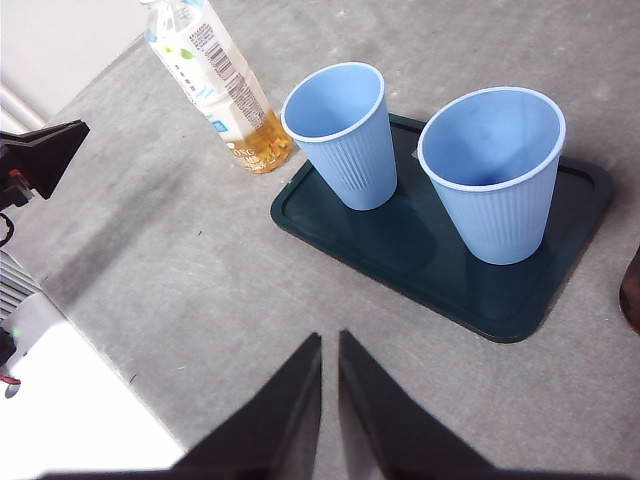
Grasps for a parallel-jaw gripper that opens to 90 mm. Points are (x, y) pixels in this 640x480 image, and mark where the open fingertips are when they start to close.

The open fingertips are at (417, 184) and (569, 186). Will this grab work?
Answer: Yes

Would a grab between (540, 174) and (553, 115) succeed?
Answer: No

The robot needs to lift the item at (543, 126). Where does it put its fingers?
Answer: [[420, 176], [569, 152]]

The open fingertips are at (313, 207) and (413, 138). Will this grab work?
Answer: No

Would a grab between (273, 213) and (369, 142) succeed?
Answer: No

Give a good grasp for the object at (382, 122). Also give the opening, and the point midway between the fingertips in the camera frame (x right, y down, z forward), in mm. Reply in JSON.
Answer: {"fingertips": [[293, 149], [394, 98]], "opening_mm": 90, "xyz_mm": [12, -91, 361]}

